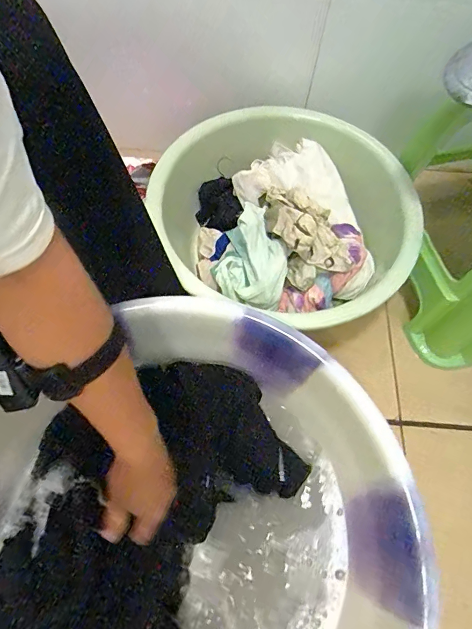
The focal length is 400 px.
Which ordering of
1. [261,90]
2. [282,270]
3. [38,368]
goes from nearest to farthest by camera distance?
1. [38,368]
2. [282,270]
3. [261,90]

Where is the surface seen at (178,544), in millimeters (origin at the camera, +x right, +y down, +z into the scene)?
(-64, 252, 455)

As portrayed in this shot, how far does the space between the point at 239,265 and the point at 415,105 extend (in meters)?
0.331

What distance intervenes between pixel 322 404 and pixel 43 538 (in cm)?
34.4

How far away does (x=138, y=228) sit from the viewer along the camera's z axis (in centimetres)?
40.0

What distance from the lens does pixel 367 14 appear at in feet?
1.394

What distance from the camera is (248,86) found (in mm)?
715

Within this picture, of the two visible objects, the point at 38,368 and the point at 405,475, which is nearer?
the point at 38,368

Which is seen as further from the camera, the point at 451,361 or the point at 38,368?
the point at 451,361

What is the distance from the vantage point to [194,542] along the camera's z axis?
0.451m

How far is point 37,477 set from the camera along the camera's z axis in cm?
48.5

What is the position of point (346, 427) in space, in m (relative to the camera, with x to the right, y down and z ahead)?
(0.118, 0.120, 0.439)

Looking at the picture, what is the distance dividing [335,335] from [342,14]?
1.410ft

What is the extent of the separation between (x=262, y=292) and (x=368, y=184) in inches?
9.39

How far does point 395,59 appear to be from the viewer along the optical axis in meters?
0.477

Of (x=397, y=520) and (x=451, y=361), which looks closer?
(x=397, y=520)

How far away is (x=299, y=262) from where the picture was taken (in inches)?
21.24

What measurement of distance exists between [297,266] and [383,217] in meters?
0.165

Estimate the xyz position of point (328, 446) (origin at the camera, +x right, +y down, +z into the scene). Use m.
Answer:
(0.107, 0.150, 0.472)

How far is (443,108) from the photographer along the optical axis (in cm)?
51.0

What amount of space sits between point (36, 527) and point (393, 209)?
607 millimetres

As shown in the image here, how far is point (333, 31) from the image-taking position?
1.755ft

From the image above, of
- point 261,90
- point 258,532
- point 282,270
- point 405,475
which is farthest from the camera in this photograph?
point 261,90
